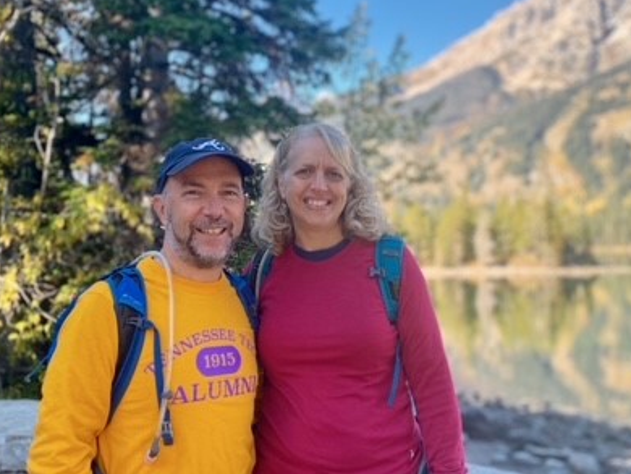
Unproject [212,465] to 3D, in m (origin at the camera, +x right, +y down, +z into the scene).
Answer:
(-0.23, 0.51, 1.70)

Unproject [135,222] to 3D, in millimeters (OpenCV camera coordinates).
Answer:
(-1778, -147, 7525)

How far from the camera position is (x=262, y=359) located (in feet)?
6.00

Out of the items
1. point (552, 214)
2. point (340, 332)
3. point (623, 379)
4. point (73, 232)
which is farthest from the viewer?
point (552, 214)

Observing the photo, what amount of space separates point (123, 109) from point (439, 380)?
749 centimetres

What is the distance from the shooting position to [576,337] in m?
28.4

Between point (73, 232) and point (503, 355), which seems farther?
point (503, 355)

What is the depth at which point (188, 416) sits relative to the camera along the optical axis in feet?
5.50

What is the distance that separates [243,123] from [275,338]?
6.70 meters

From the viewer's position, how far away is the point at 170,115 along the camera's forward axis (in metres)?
8.38

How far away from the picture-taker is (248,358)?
1786 millimetres

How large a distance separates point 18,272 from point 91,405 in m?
6.41

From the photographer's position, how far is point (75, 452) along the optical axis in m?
1.59

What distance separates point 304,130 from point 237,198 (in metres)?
0.25

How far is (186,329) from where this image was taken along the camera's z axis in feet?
5.60

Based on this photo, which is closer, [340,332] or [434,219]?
[340,332]

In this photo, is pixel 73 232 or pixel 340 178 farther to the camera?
pixel 73 232

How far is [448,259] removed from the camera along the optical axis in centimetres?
7142

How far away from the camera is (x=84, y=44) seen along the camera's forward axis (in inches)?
337

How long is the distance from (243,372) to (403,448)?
1.40 feet

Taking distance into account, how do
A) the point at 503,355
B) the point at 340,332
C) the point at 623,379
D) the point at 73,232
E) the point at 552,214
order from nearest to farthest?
the point at 340,332 → the point at 73,232 → the point at 623,379 → the point at 503,355 → the point at 552,214

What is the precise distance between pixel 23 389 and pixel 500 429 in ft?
31.1

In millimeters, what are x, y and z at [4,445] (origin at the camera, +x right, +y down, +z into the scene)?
(-1372, 922, 3428)
